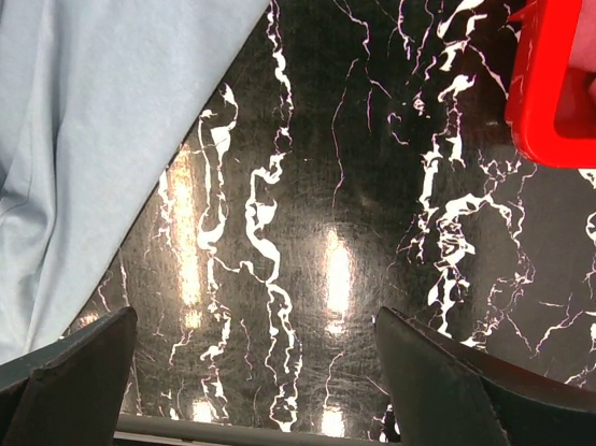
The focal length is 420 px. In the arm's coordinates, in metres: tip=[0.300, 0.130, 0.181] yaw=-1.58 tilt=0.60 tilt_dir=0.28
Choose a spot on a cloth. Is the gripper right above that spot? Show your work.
Cloth: at (55, 106)
Where the gripper would land: (301, 220)
Error right in the picture: about -0.182 m
Error up in the picture: about 0.082 m
Picture right, in the arm's axes = (cos(yaw), sin(yaw)) = (cos(-1.58), sin(-1.58)) = (-0.009, -1.000)
Picture up, in the arm's axes = (-sin(yaw), cos(yaw)) = (1.000, -0.009)
Move = error right * picture right + error up * picture up = -0.182 * (-0.009, -1.000) + 0.082 * (1.000, -0.009) = (0.084, 0.181) m
New position = tip + move = (0.300, 0.130) + (0.084, 0.181) = (0.384, 0.311) m
Distance to move = sqrt(0.084^2 + 0.181^2) = 0.200 m
Lined up (within 0.02 m)? 0.200 >= 0.02, so no
